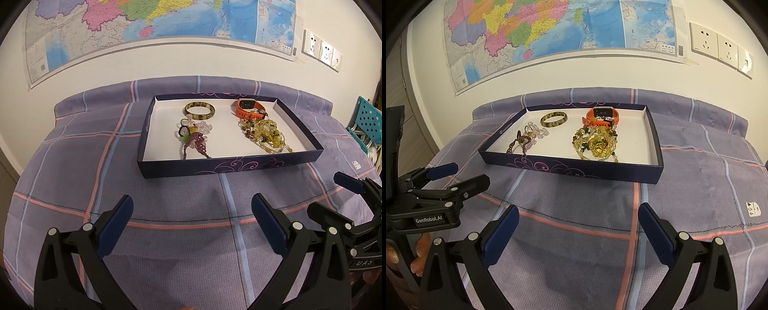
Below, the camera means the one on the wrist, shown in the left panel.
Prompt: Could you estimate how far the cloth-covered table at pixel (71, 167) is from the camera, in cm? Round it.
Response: 18

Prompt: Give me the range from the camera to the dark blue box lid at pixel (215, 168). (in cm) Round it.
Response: 18

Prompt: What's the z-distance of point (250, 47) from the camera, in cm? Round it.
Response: 29

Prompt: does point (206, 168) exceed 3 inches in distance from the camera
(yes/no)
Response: Yes.

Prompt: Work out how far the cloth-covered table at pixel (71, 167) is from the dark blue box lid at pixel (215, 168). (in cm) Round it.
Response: 22

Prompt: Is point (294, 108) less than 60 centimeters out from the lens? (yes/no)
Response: Yes.

